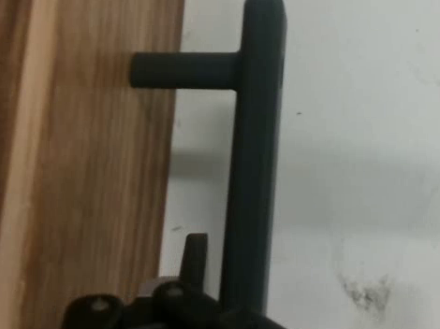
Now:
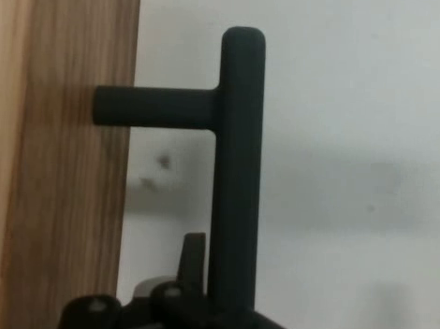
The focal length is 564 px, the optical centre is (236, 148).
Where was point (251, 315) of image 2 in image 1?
on the gripper
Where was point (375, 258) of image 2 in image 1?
out of view
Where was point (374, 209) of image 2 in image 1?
out of view
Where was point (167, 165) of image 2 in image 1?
out of view
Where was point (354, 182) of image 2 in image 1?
out of view
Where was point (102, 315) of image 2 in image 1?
on the gripper
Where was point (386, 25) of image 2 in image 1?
out of view
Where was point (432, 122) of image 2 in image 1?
out of view
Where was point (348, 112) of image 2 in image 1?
out of view
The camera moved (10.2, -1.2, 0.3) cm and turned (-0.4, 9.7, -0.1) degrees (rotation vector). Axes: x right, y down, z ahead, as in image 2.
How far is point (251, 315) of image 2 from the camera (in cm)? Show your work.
Same point in image 1: it moves with the camera, so can't triangulate
Depth by eye ≈ 11.2 cm
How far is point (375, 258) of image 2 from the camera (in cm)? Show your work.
Same point in image 1: out of view, so can't triangulate
Depth by eye ≈ 24.5 cm
